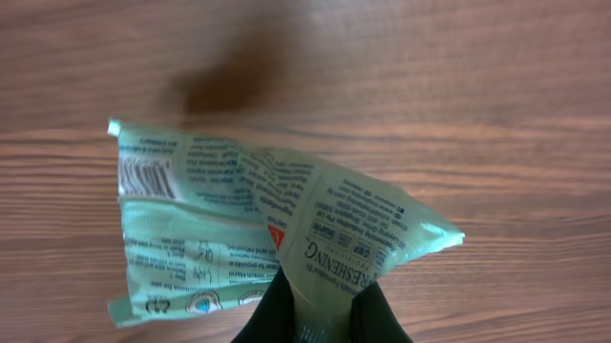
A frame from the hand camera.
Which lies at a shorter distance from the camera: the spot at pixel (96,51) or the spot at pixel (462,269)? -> spot at pixel (96,51)
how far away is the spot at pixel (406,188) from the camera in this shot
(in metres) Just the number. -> 0.206
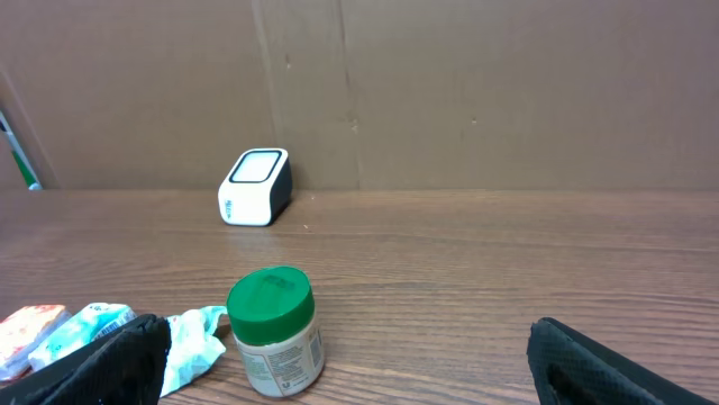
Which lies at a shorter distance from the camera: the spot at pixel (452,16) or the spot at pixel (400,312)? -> spot at pixel (400,312)
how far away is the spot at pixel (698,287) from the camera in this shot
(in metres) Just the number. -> 0.354
